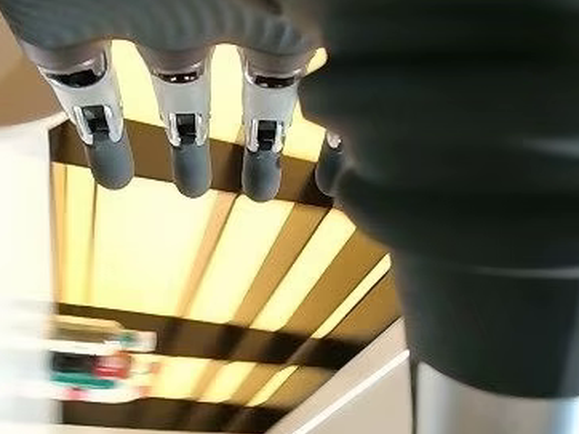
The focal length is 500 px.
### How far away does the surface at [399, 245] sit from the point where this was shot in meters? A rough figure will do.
0.07 meters

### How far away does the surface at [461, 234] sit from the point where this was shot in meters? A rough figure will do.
0.06 meters

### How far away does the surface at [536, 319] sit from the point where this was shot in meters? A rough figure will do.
0.07 meters

